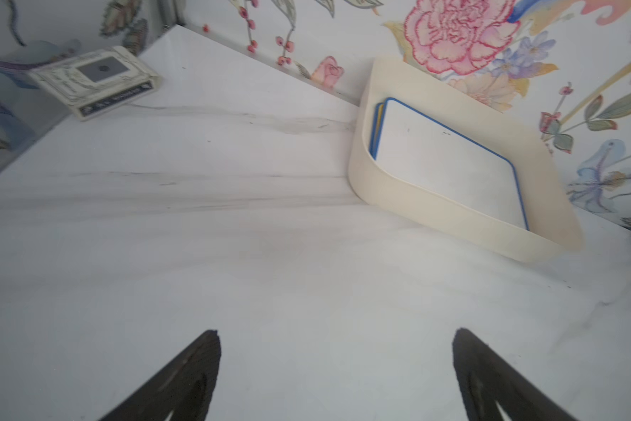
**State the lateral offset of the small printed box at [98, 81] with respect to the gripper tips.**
0.277m left, approximately.

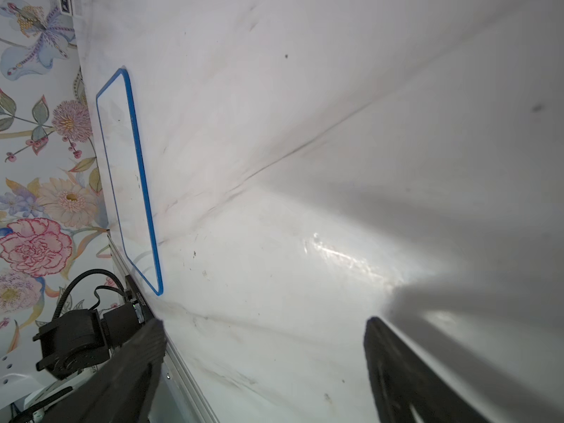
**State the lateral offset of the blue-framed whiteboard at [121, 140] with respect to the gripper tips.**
0.225m left, approximately.

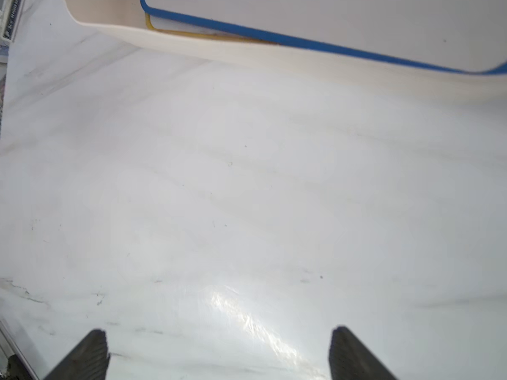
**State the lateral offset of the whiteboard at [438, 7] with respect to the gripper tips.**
0.131m right, approximately.

